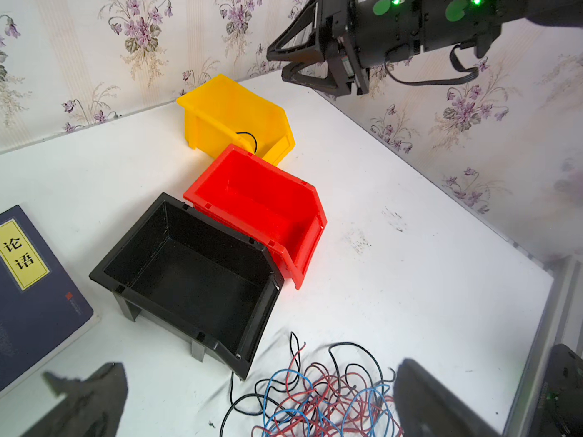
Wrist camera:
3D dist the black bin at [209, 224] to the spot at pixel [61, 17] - 346mm.
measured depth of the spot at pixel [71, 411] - 66mm.
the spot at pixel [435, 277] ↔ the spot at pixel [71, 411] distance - 505mm.
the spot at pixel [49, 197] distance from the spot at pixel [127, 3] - 297mm.
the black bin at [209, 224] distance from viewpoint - 320mm.
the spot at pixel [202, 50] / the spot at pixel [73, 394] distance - 610mm.
